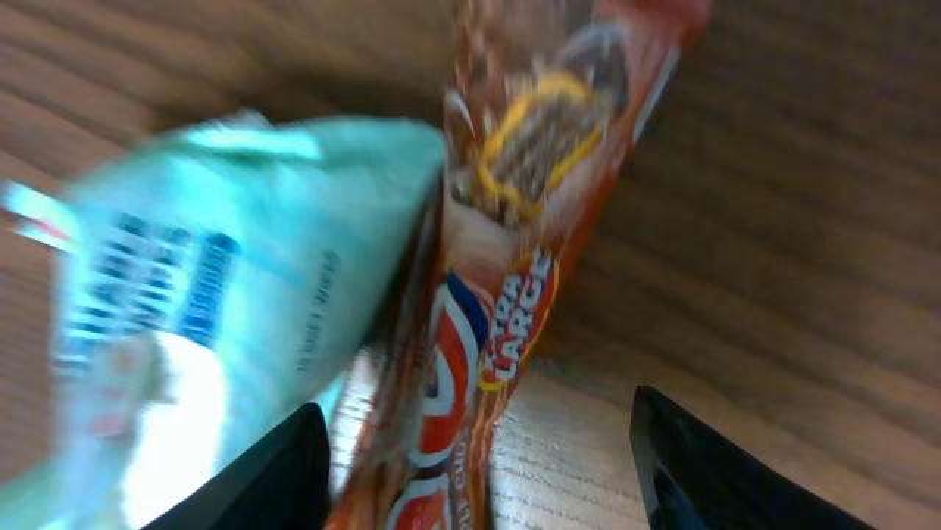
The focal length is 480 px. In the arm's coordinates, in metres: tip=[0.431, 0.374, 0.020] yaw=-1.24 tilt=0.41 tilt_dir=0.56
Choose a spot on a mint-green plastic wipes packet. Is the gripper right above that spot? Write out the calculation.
Mint-green plastic wipes packet: at (233, 234)
Where the gripper would land: (465, 438)
Offset right in the image ≈ -0.037 m
Offset up in the image ≈ 0.039 m
Image right, in the arm's axes = (cos(yaw), sin(yaw)) = (cos(-1.24), sin(-1.24)) = (0.325, -0.946)
Image up, in the arm's axes = (-sin(yaw), cos(yaw)) = (0.946, 0.325)
Move = offset right × image right + offset up × image up = -0.037 × (0.325, -0.946) + 0.039 × (0.946, 0.325) = (0.025, 0.048) m
New position = tip + move = (0.431, 0.374) + (0.025, 0.048) = (0.456, 0.422) m
Length of the move = √(0.025² + 0.048²) = 0.054 m
Lined up (within 0.02 m)? 0.054 ≥ 0.02, so no
